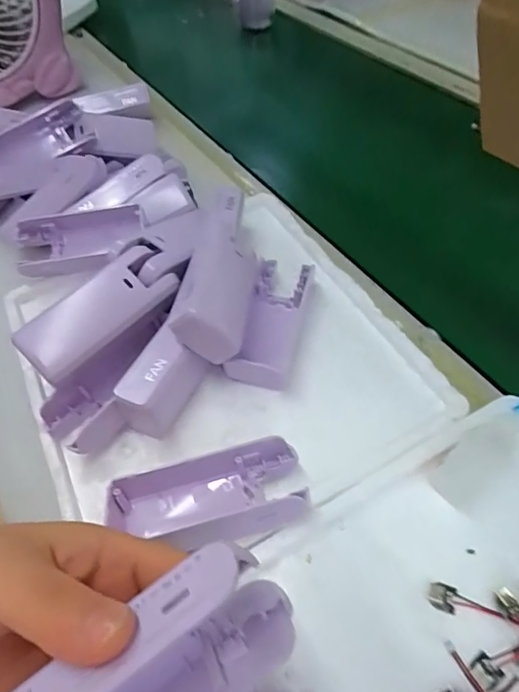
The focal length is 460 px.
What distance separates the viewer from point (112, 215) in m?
0.39

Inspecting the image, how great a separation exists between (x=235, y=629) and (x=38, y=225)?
0.34m

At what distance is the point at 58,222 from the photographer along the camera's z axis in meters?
0.38

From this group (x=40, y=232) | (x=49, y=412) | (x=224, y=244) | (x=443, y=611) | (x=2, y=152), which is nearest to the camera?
(x=443, y=611)

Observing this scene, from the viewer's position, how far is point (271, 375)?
0.31 m

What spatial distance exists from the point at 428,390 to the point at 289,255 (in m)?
0.16

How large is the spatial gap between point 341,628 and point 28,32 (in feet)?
2.40

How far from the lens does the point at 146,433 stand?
1.001ft

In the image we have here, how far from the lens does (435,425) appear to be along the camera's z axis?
0.29 metres

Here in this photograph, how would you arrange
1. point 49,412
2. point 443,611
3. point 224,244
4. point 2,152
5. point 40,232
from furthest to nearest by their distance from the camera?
point 2,152
point 40,232
point 224,244
point 49,412
point 443,611

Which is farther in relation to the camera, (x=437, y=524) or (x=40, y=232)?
(x=40, y=232)

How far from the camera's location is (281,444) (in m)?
0.27

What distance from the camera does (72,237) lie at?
15.48 inches

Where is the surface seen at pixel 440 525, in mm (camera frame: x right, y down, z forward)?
(102, 101, 259)

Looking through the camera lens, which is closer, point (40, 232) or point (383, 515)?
point (383, 515)

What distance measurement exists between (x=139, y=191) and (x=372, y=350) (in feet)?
0.83

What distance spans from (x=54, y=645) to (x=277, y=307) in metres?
0.26

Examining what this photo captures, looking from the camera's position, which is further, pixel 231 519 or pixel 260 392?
pixel 260 392

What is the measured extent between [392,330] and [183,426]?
16.5 cm

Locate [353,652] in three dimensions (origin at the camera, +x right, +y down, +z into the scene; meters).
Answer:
(0.047, 0.153, 0.231)

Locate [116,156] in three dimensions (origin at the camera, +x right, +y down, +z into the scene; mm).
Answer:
(-151, -201, 490)

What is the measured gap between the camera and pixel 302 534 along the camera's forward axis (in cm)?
25.9

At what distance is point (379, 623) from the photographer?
23.6 cm
